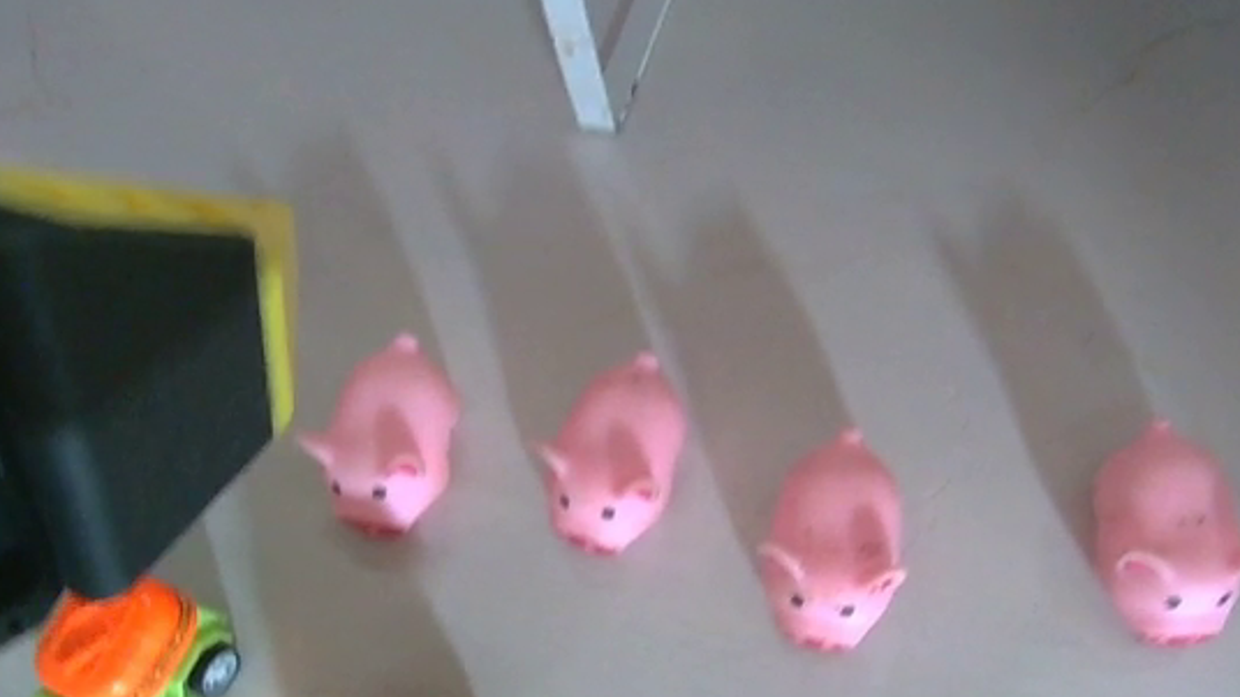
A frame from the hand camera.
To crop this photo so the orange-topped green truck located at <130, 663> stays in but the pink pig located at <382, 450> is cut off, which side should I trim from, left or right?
Right
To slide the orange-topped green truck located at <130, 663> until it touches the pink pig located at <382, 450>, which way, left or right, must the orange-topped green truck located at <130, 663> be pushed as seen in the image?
Right
